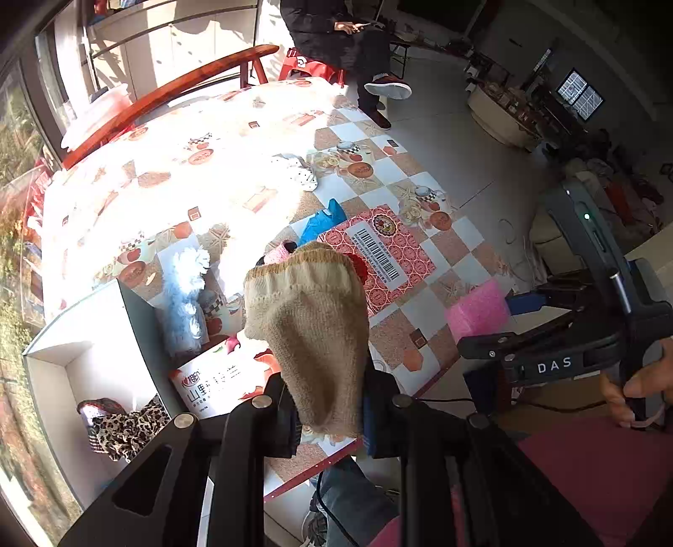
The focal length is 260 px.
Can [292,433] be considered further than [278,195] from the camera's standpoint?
No

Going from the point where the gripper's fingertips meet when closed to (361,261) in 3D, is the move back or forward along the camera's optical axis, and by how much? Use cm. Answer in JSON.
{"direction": "forward", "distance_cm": 6.9}

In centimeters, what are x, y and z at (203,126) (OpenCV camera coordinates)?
(-26.4, -33.6, 41.6)

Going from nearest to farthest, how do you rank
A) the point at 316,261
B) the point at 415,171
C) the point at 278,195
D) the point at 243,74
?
the point at 316,261
the point at 278,195
the point at 415,171
the point at 243,74

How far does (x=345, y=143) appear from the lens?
1.526ft

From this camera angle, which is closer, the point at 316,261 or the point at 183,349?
the point at 316,261

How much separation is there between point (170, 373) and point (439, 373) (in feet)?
1.117

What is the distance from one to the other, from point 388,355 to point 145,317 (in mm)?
307

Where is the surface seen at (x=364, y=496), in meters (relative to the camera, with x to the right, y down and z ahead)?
(0.064, 0.390, 0.363)

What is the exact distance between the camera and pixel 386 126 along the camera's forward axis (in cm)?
139.8

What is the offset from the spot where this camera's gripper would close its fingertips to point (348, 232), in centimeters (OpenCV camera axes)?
(1.5, -7.9, 7.5)

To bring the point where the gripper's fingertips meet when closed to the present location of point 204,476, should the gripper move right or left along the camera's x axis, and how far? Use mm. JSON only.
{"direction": "left", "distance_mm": 39}

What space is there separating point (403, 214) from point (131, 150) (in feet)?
1.858

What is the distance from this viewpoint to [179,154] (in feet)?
1.255

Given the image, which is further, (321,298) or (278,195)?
(278,195)

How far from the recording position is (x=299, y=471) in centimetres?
25.6

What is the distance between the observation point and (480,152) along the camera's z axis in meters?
1.596

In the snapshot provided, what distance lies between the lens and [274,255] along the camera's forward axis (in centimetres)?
29.1

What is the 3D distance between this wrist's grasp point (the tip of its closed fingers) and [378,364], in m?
0.212

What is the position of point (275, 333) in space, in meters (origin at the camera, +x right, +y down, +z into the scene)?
(-0.018, 0.015, 0.084)

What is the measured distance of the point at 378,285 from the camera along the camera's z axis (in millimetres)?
195

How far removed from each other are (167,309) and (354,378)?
273 mm

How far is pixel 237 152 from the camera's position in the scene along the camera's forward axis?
1.336 ft

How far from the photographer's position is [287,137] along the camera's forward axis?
1.449 feet

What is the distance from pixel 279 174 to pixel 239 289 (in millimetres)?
175

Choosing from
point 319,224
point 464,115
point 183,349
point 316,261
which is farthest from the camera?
point 464,115

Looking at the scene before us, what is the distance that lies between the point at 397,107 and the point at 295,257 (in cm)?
206.1
